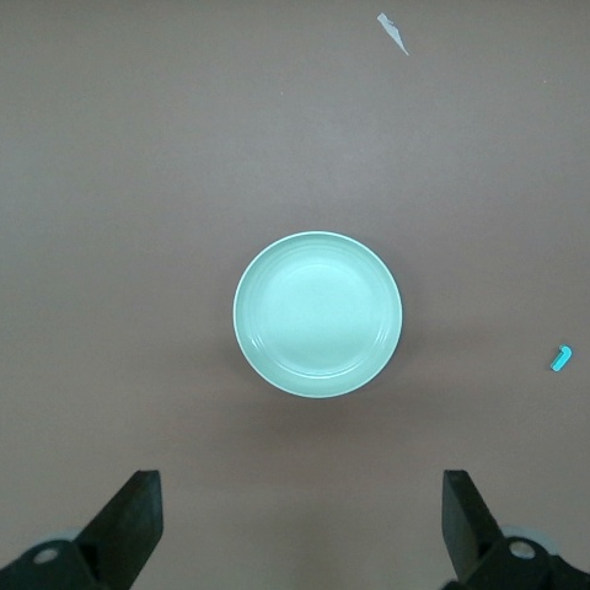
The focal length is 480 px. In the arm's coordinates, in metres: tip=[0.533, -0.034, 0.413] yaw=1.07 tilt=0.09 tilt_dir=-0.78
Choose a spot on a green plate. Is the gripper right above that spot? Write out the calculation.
Green plate: pixel (317, 301)
Going straight down, the gripper lands at: (333, 293)
Offset right in the picture ~ -0.018 m
Offset up in the picture ~ -0.010 m
Picture right, in the arm's axes = (cos(yaw), sin(yaw)) = (cos(1.07), sin(1.07)) = (0.480, 0.877)
Picture up, in the arm's axes = (-sin(yaw), cos(yaw)) = (-0.877, 0.480)
Move = offset right * picture right + offset up * picture up = -0.018 * (0.480, 0.877) + (-0.010) * (-0.877, 0.480) = (0.000, -0.021) m
New position = tip + move = (0.533, -0.034) + (0.000, -0.021) = (0.533, -0.055) m
Length of the move = sqrt(0.000**2 + (-0.021)**2) = 0.021 m
Lined up (within 0.02 m)? 0.021 >= 0.02, so no
